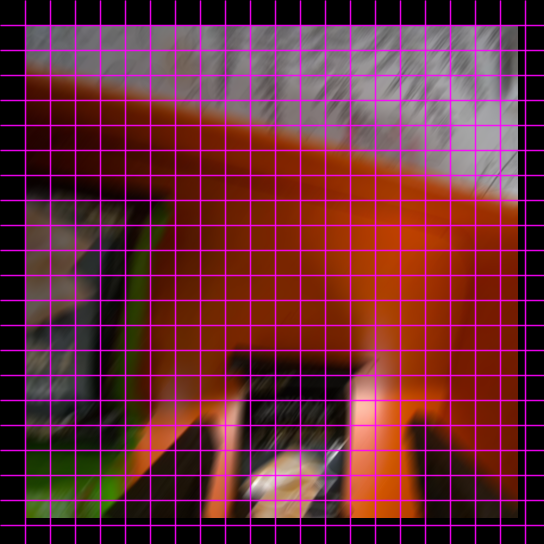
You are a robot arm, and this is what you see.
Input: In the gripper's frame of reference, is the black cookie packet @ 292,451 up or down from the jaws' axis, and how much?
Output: Down: 0.016 m
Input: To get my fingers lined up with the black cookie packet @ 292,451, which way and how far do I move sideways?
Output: Left: 0.006 m
